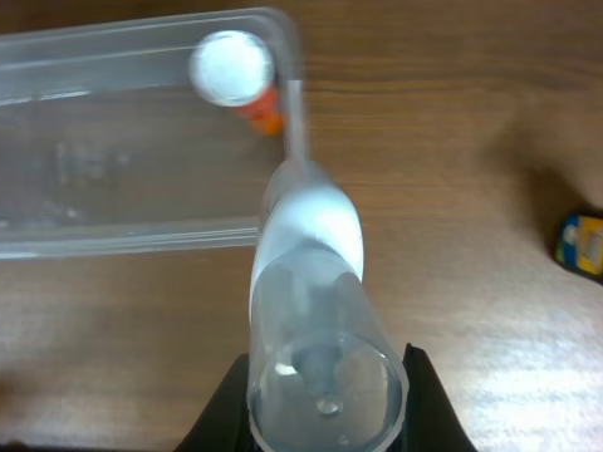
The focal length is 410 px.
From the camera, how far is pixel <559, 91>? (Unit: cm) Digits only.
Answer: 30.7
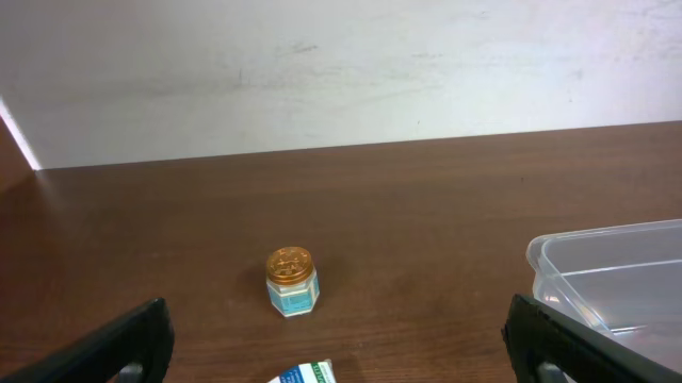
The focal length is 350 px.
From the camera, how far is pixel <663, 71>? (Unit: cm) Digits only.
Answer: 57.1
